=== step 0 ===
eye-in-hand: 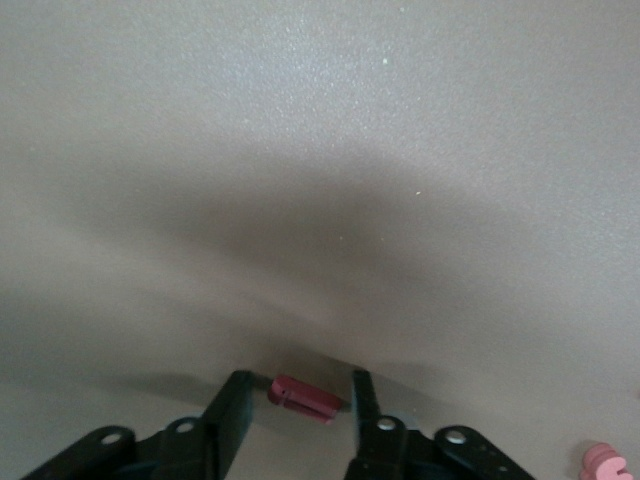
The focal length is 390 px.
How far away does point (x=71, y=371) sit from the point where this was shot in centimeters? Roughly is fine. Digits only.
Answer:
15
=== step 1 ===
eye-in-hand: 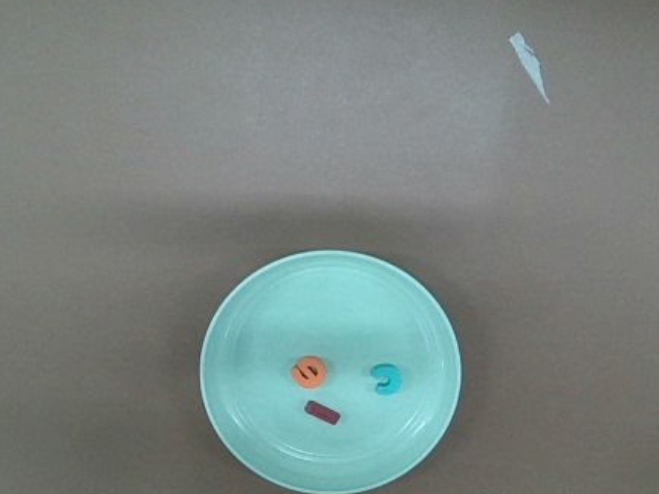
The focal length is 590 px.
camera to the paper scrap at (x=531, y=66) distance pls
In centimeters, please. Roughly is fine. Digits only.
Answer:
43
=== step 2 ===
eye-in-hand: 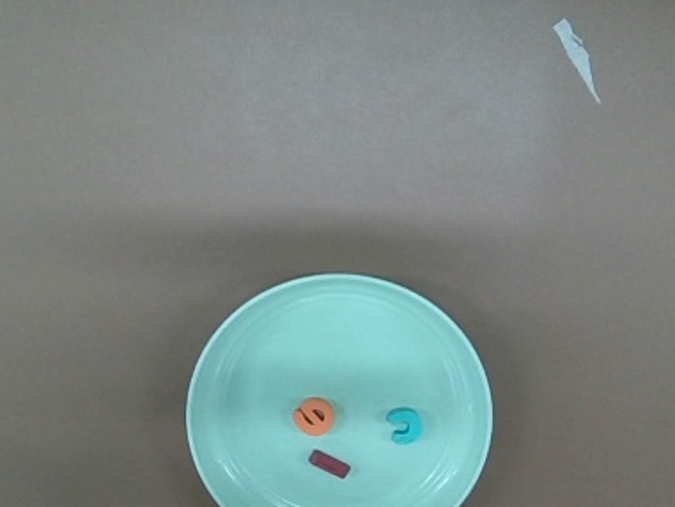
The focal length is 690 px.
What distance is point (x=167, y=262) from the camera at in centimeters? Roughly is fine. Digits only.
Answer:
45
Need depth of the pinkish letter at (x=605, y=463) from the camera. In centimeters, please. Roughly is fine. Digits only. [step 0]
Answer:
16
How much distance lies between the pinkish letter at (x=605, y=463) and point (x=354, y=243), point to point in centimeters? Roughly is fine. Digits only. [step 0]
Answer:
14
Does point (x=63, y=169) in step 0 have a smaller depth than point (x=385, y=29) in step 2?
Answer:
Yes.
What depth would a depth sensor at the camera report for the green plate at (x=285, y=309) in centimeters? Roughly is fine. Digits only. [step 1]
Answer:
46
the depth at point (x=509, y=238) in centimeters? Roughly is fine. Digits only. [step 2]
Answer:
45
